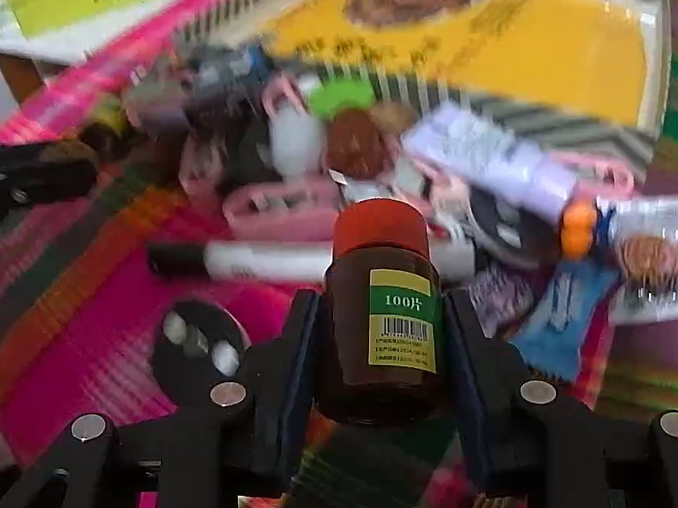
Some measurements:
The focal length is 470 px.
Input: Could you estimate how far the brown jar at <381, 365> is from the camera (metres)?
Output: 0.091 m.
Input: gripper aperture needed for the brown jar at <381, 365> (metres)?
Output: 0.028 m.
